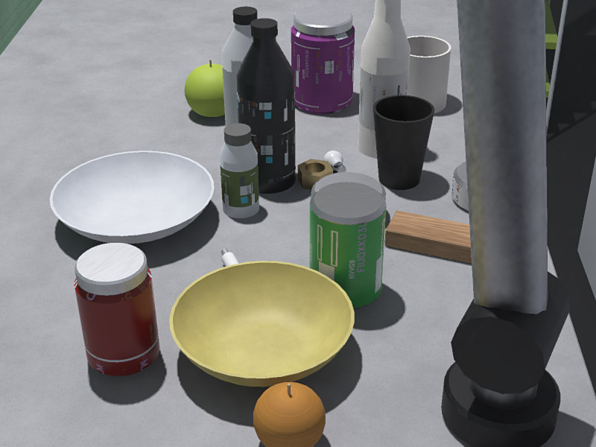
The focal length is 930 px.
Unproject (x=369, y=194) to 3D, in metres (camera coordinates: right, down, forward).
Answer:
(0.070, -0.028, 0.904)

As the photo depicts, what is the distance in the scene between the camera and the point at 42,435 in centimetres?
79.1

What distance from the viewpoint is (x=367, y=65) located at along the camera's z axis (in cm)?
112.7

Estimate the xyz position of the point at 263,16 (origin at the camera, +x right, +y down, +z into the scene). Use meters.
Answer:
(-0.060, -0.359, 1.605)

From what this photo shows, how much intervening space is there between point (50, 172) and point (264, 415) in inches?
21.56

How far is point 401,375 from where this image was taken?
0.85m

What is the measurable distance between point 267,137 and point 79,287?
13.48 inches

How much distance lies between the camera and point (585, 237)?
6.813 ft

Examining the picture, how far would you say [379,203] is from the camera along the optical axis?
0.89 metres

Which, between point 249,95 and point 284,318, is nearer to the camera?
point 284,318

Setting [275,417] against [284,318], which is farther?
[284,318]

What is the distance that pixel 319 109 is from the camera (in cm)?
128.1

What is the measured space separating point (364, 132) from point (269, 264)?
0.32 meters

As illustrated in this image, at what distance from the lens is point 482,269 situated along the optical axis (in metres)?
0.71

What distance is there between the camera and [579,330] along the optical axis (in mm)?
1902

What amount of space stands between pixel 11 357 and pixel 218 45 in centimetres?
76.1
